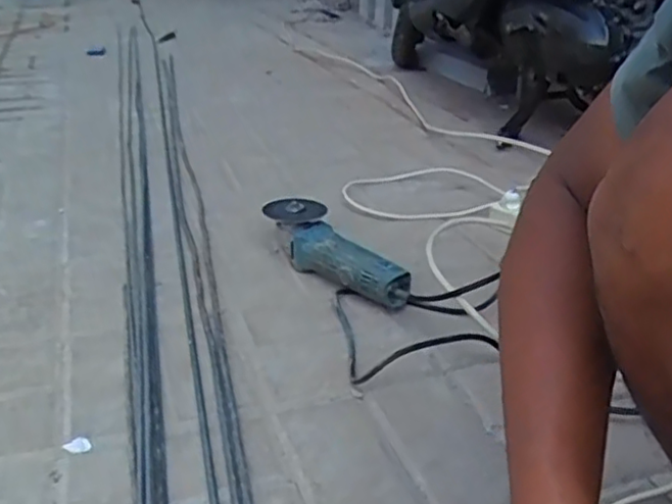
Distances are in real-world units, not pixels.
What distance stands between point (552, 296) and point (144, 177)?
3.708ft

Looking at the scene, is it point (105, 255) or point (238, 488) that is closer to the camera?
point (238, 488)

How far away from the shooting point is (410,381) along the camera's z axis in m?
0.796

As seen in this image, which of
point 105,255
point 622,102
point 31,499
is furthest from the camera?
point 105,255

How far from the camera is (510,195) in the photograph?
115.7cm

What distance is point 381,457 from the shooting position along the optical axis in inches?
26.69

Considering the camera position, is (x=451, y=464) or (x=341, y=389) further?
(x=341, y=389)

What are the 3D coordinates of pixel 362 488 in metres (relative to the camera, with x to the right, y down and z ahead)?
(0.025, 0.223, 0.636)

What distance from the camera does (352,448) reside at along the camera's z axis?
2.250 ft

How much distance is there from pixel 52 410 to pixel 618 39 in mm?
1141

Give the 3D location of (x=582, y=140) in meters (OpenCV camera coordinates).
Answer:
(0.153, -0.069, 0.419)

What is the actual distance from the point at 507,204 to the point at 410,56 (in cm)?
128.2

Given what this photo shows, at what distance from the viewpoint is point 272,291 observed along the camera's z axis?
3.159 ft

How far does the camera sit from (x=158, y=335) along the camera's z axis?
89.0 centimetres

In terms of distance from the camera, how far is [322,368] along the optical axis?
807mm

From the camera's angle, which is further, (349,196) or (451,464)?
(349,196)

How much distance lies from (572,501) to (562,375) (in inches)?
2.54

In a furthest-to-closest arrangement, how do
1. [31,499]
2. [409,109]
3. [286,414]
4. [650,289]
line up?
[409,109] → [286,414] → [31,499] → [650,289]

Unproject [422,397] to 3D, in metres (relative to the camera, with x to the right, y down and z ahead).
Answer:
(0.098, 0.166, 0.768)

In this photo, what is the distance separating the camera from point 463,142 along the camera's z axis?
62.13 inches

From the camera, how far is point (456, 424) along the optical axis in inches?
28.40

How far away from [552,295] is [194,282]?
2.201ft
